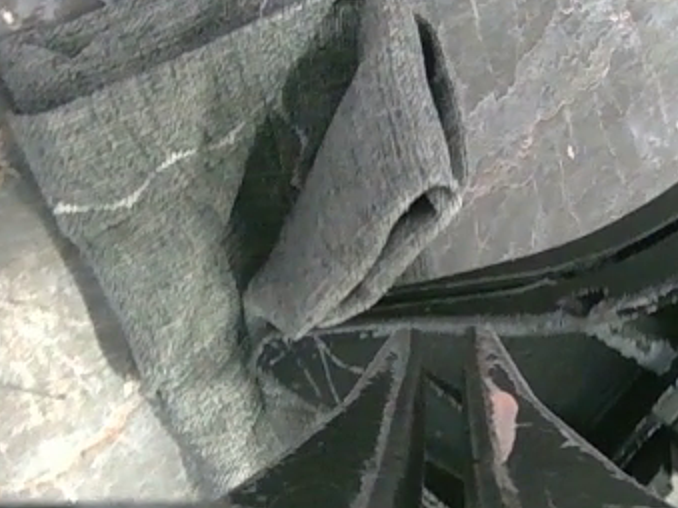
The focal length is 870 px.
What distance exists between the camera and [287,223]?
20.0 cm

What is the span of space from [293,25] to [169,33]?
0.026m

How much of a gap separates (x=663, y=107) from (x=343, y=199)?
0.670 ft

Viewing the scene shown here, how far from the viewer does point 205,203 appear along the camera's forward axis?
199mm

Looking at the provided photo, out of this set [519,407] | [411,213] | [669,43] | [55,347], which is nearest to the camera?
[519,407]

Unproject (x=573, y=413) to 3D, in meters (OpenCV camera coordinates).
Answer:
(0.051, 0.034, 0.183)

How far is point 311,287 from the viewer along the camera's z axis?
0.594 feet

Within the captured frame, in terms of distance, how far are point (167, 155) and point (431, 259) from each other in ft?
0.325

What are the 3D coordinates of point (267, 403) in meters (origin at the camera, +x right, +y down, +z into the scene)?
(-0.017, 0.037, 0.223)

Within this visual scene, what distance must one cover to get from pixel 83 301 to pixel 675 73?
0.802 feet

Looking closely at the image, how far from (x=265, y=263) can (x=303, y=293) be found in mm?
30

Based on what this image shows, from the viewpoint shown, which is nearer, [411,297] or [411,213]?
[411,213]

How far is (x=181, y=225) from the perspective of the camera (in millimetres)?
196

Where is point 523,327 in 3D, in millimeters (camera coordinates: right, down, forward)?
(38, 15, 175)

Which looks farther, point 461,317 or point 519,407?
point 461,317

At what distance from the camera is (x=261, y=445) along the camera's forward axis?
227 millimetres

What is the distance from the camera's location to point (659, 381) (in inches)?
6.55

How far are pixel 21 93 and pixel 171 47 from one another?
0.103 feet

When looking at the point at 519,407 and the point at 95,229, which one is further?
the point at 95,229

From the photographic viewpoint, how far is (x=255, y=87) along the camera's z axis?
201 millimetres

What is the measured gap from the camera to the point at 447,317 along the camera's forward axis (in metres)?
0.187

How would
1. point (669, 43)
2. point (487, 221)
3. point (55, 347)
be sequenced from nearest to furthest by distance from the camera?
1. point (55, 347)
2. point (487, 221)
3. point (669, 43)

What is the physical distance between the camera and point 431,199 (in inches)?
6.72
